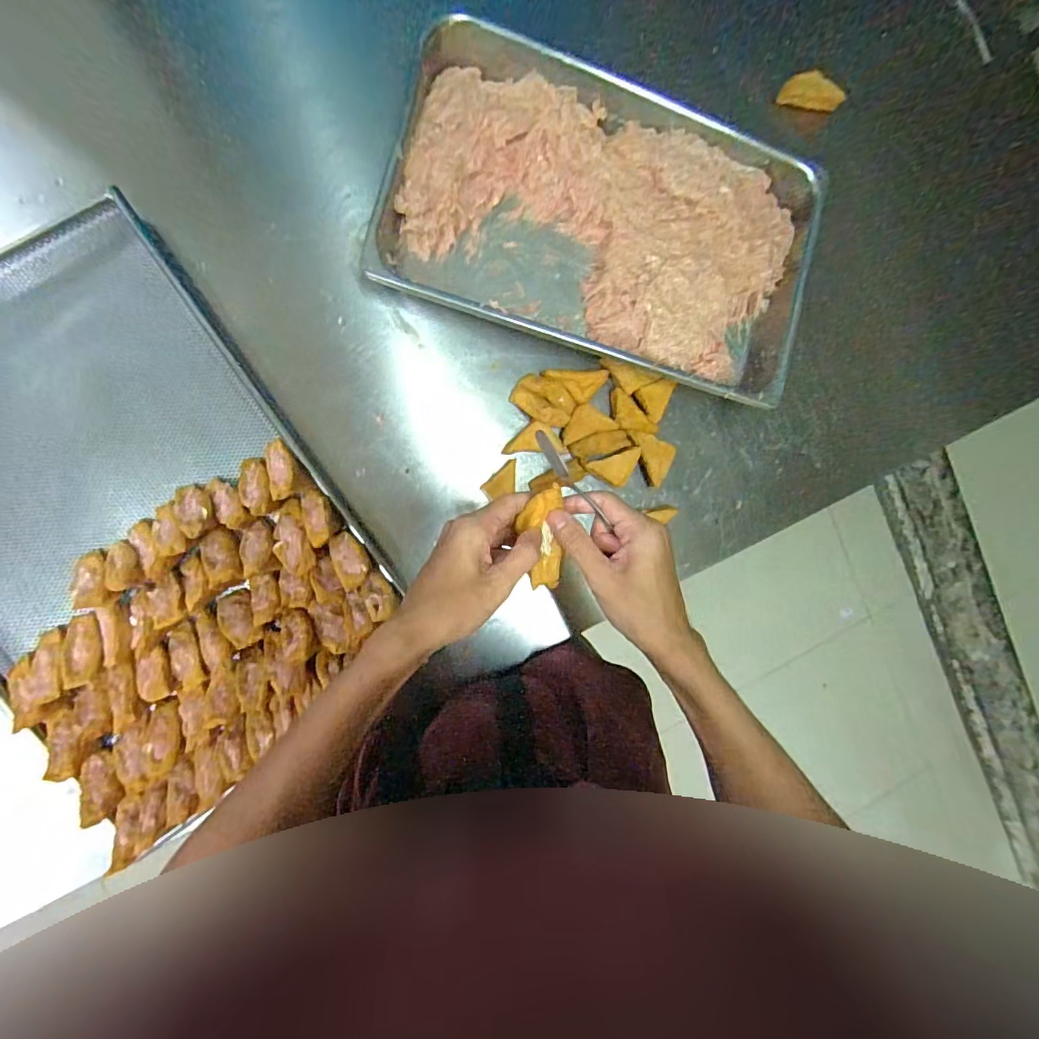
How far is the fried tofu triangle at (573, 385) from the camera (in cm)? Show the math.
Opposite edges: (541, 375), (609, 375)
True span ≈ 8.6 cm
Span in the image = 609 - 541 = 68 px
Focal length ≈ 490 px
Depth = focal length * true span / span in the image = 490 * 8.6 / 68 = 62.0 cm
